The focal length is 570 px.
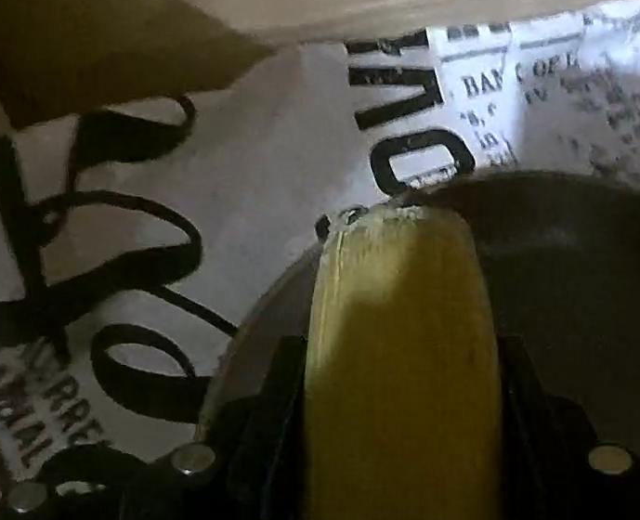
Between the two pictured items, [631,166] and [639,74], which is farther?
[639,74]

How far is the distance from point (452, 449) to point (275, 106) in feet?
0.48

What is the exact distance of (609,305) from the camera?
0.523 ft

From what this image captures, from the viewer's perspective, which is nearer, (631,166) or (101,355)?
(101,355)

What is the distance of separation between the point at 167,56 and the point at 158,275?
0.08m

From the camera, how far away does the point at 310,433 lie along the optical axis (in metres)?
0.09

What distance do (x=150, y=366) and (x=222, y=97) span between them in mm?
88

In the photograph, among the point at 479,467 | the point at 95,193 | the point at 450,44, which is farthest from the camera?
the point at 450,44

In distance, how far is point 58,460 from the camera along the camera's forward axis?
0.16 metres

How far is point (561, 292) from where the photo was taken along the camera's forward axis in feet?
0.53

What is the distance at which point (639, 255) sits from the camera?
0.16m

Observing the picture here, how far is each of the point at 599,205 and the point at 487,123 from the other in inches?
2.97

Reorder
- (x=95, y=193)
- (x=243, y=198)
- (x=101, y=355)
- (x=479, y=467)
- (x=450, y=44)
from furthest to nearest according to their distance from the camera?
(x=450, y=44), (x=243, y=198), (x=101, y=355), (x=95, y=193), (x=479, y=467)

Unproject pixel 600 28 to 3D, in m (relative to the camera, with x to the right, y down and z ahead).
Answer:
(0.130, -0.108, 0.228)

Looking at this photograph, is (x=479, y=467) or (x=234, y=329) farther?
(x=234, y=329)

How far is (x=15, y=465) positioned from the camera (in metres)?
0.15

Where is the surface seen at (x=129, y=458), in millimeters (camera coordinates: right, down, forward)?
(-58, 60, 157)

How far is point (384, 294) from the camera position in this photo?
0.338ft

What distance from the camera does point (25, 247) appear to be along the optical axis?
4.91 inches

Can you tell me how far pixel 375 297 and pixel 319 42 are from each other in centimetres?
14.5

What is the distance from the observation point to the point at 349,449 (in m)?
0.09

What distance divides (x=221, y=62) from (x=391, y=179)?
0.08 metres

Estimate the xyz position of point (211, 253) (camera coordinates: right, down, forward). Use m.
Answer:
(-0.038, -0.002, 0.196)
